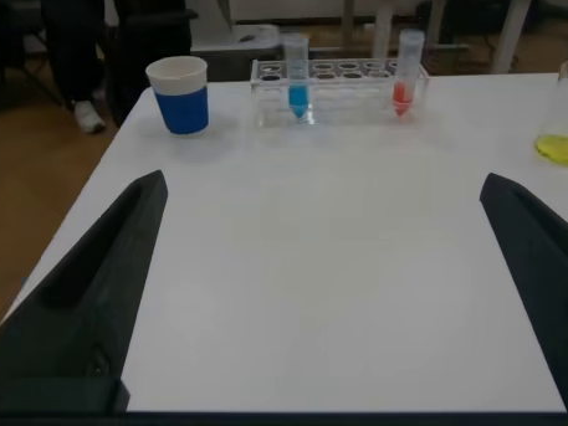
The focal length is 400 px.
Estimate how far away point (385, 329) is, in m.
0.32
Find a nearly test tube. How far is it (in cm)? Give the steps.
Pixel: (412, 36)
Edges: (398, 114), (413, 29)
Apparent size = √((413 - 398)² + (114 - 29)²) = 86 px
Real size ≈ 11.3 cm
Distance from the camera = focal length · real size / apparent size = 400 · 11.3 / 86 = 52.6 cm
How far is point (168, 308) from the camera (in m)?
0.34
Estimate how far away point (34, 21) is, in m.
2.09
